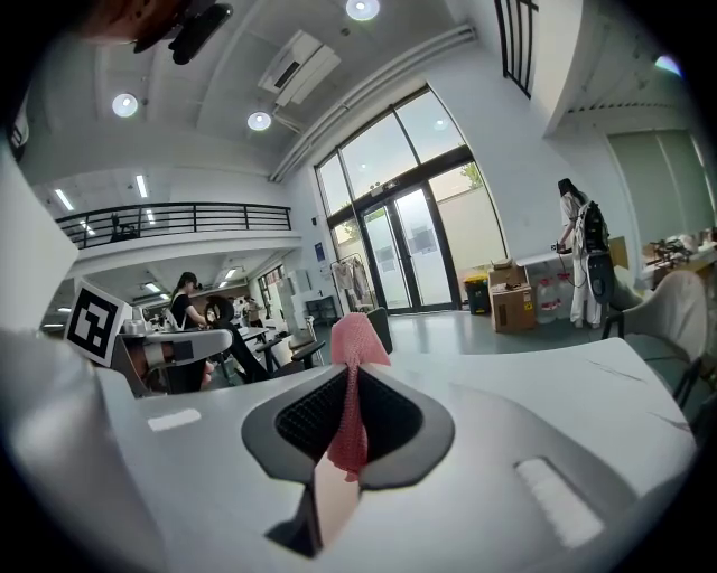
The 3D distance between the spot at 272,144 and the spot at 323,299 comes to 470 cm.
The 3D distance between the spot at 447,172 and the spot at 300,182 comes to 365 cm.
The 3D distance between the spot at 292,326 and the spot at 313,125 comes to 511 cm.
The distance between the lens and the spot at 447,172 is 233 cm.
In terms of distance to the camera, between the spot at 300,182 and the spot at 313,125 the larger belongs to the spot at 300,182.
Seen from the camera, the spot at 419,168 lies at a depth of 255 cm.
